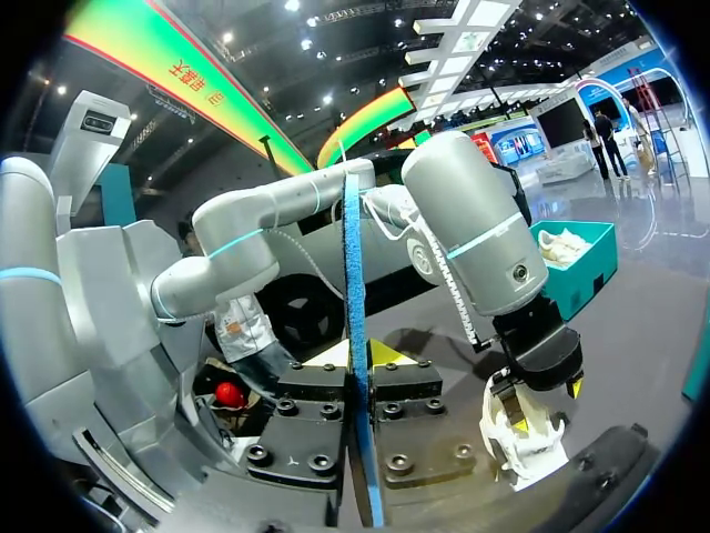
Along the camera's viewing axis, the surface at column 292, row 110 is five hundred six centimetres out.
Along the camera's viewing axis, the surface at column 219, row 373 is one hundred fifty-seven centimetres out.
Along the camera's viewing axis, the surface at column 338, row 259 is two hundred sixty-nine centimetres out.
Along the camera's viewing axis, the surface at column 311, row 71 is four hundred nine centimetres out.
